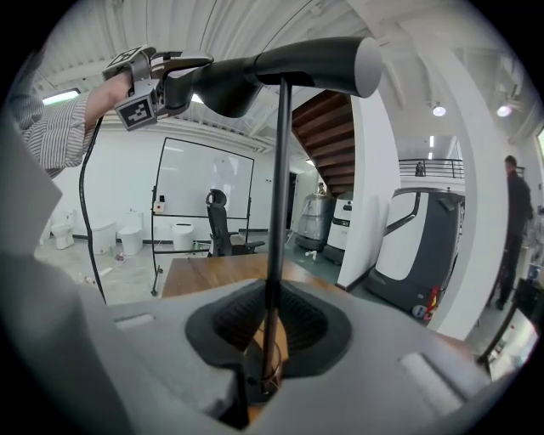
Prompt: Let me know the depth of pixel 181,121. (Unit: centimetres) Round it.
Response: The camera is 192 cm from pixel 181,121.

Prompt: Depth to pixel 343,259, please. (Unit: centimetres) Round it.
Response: 104 cm.

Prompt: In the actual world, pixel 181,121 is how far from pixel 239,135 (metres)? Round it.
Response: Close to 1.28 m.

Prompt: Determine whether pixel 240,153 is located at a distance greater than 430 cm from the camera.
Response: No

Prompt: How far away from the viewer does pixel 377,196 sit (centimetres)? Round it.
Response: Pixel 377,196 sits about 116 cm away.

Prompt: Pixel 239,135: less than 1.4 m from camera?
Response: No

